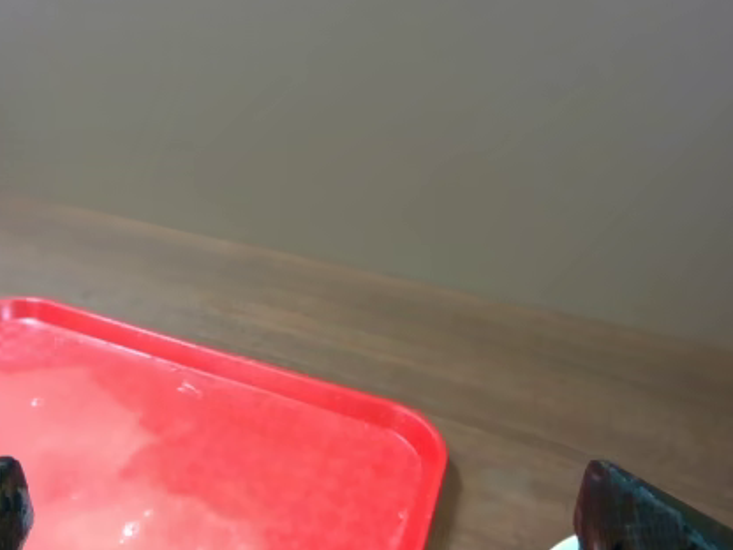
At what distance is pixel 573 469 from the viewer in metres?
0.396

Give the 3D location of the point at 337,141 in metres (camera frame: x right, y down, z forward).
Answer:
(-0.033, -0.145, 0.625)

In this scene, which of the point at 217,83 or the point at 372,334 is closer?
the point at 372,334

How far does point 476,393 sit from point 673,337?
9.97 inches

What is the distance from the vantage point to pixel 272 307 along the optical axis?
0.555 m

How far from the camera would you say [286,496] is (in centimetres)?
33.6

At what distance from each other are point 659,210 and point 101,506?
0.527m

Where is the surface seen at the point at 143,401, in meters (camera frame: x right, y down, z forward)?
(-0.160, 0.091, 0.395)

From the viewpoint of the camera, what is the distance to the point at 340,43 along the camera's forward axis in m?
0.586

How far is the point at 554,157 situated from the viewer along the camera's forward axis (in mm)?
570

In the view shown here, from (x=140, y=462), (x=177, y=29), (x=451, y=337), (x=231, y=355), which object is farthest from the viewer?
(x=177, y=29)

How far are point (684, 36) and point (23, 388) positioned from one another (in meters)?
0.598

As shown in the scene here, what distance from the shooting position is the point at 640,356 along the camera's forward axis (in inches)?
21.80

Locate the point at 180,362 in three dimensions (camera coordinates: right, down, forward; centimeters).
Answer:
(-14.8, 7.0, 44.2)

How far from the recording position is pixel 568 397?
477mm

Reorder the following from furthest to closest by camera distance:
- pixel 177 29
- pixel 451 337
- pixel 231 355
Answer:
pixel 177 29 > pixel 451 337 > pixel 231 355

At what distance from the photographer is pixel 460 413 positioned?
43.7 centimetres

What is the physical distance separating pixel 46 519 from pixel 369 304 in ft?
1.175

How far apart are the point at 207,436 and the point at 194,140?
41.8 cm

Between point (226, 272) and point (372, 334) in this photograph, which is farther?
point (226, 272)

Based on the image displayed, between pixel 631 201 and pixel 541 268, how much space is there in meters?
0.104

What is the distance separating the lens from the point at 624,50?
0.523 metres
